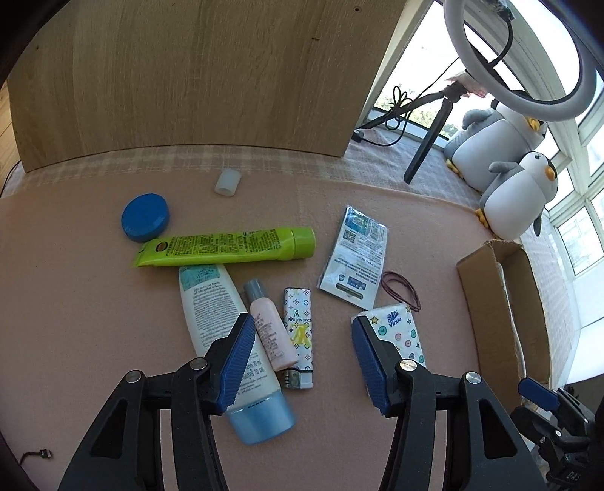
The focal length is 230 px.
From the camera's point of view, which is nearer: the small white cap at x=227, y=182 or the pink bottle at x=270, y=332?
the pink bottle
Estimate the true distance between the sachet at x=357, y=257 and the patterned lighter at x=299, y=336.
approx. 9.7 cm
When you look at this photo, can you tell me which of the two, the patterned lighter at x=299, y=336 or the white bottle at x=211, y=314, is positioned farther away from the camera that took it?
the patterned lighter
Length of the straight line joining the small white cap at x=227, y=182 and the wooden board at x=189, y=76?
approx. 13.8 cm
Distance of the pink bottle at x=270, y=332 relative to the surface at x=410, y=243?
approx. 20.2 cm
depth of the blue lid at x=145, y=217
approx. 17.6 cm
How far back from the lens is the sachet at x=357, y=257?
approx. 22.4 cm
